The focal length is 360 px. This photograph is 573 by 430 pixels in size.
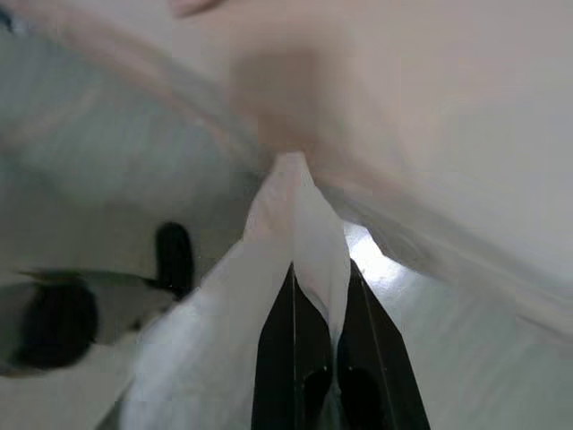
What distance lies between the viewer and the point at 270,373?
0.065 m

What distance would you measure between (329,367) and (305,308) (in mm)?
13

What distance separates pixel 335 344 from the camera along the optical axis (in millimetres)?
71

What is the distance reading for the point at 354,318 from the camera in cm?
7.4

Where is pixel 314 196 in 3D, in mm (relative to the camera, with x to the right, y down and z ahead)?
(8, -3, 102)

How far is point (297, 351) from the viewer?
0.068 meters

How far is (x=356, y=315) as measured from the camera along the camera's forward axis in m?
0.075

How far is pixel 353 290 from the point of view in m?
0.079

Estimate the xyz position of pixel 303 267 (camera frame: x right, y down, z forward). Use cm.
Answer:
(0.4, 1.3, 8.2)

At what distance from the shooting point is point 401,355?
71mm

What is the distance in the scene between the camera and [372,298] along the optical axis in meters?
0.078

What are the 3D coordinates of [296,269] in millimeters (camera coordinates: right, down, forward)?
(2, 14, 83)

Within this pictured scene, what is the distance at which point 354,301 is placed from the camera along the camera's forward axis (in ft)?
0.252
